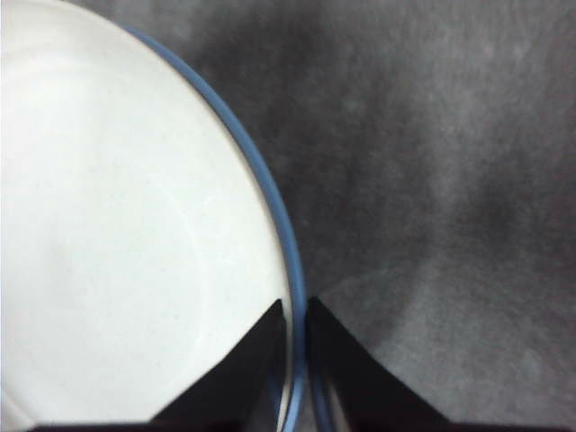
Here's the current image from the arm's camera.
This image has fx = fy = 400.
camera distance: the white plate at (116, 234) less than the blue plate at (270, 197)?
No.
Estimate how far from the lens the point at (347, 58) is. (in millimetres) Reply in plain English.
Somewhere near 196mm.
Give the 3D distance separating the blue plate at (270, 197) and the white plate at (116, 234). (in millimetres) Reply in plain English.
Just about 75mm.
Which lies at a shorter distance from the camera: the point at (517, 240) or the point at (229, 46)? Reply in plain English.
The closer one is the point at (517, 240).
From where this photo was taken, how far away is the point at (479, 103), in millimetres? Reply in plain English.
I'd estimate 166mm.
